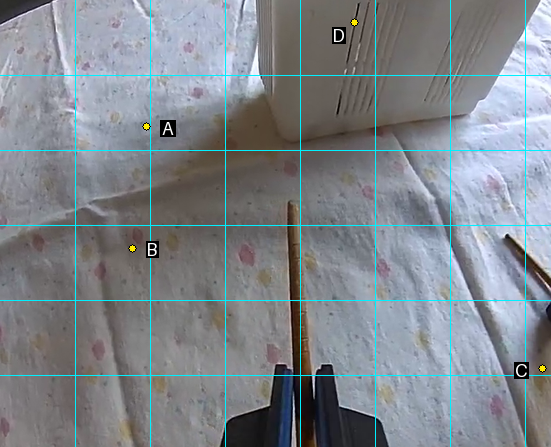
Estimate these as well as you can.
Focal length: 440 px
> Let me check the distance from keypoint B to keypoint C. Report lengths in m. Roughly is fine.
0.22 meters
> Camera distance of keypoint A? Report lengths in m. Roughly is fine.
0.26 meters
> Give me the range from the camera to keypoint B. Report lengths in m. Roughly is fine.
0.22 meters
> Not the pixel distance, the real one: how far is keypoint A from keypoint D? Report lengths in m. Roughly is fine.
0.14 meters
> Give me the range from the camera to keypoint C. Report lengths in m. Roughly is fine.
0.19 meters
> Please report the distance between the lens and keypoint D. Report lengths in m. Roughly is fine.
0.18 meters
